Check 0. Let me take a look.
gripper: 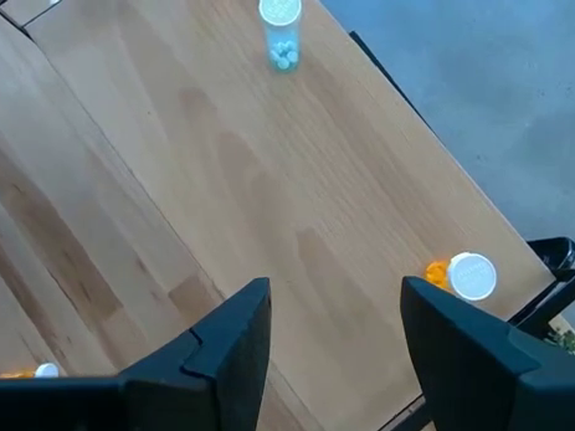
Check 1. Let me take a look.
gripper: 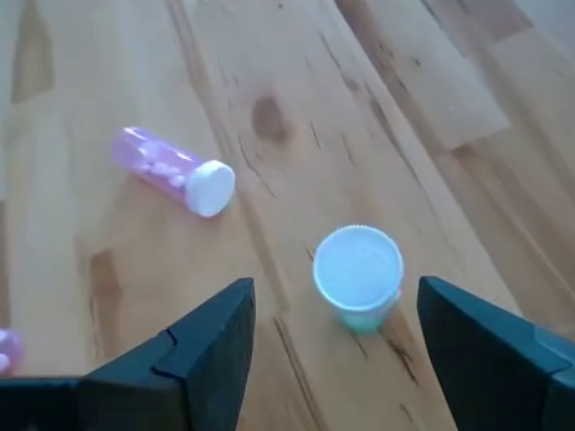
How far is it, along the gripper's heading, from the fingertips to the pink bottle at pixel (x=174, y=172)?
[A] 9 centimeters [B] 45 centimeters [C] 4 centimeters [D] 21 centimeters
[A]
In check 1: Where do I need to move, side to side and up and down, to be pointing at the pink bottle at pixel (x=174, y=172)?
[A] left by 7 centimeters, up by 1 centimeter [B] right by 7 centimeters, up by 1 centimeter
[A]
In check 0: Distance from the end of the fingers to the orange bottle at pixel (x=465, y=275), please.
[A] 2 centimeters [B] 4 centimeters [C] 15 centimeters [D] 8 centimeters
[C]
